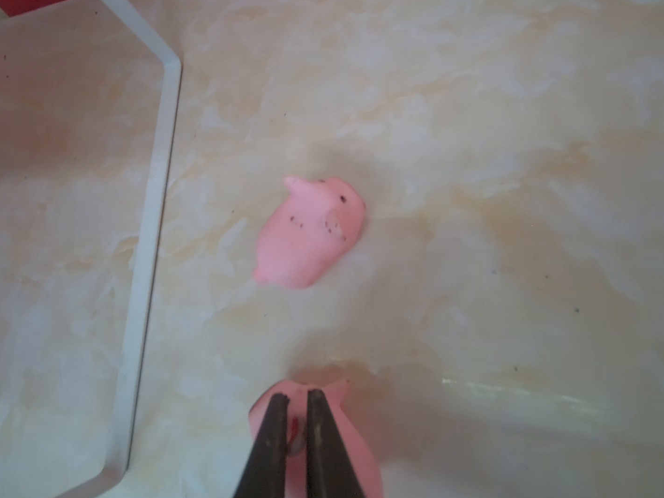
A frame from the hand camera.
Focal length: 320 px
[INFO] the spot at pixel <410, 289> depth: 127 mm
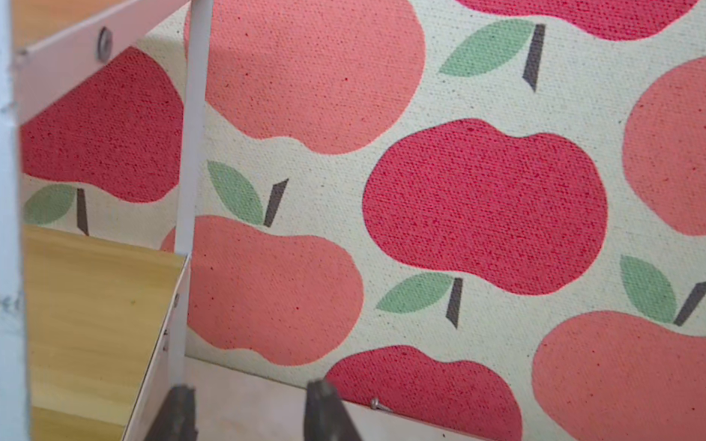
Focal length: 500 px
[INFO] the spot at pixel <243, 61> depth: 378 mm
